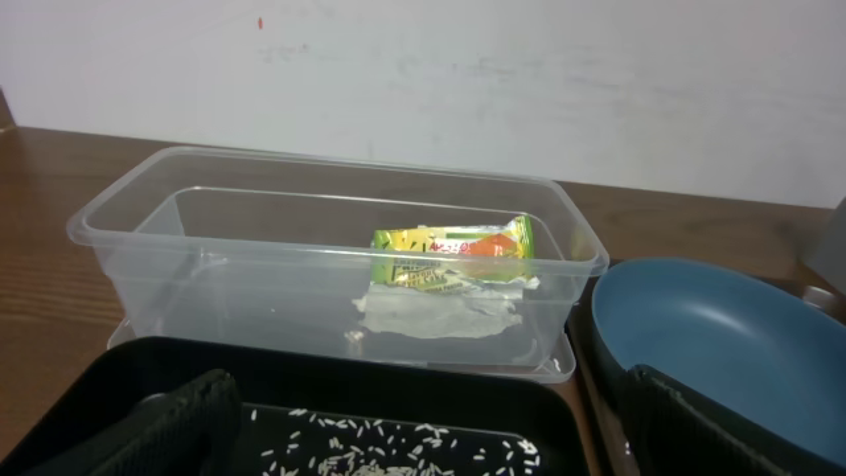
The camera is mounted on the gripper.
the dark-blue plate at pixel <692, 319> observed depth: 37cm
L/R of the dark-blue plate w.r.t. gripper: right
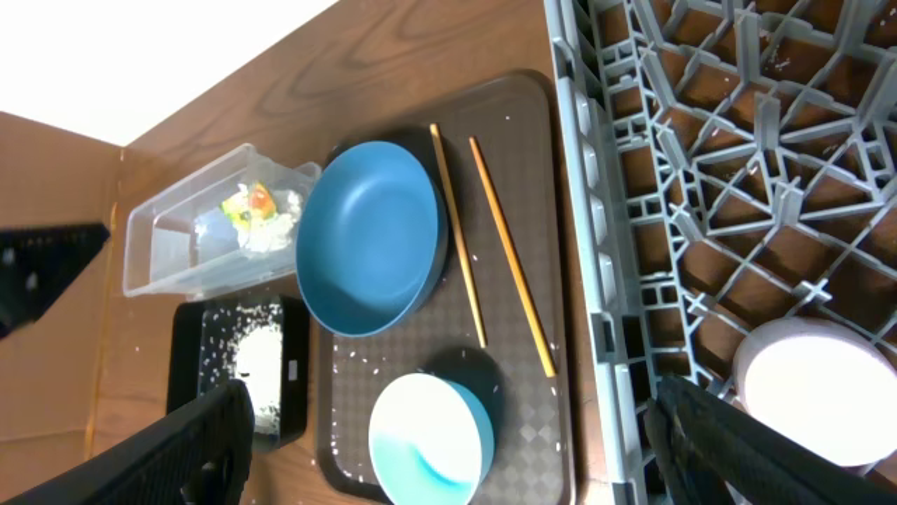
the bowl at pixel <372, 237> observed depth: 52cm
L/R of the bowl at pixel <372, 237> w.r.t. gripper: left
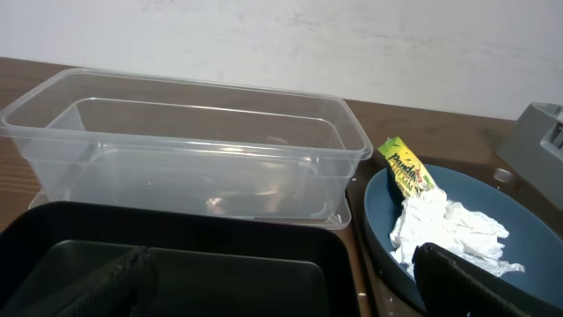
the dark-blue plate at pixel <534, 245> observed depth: 29cm
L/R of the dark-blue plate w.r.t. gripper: right
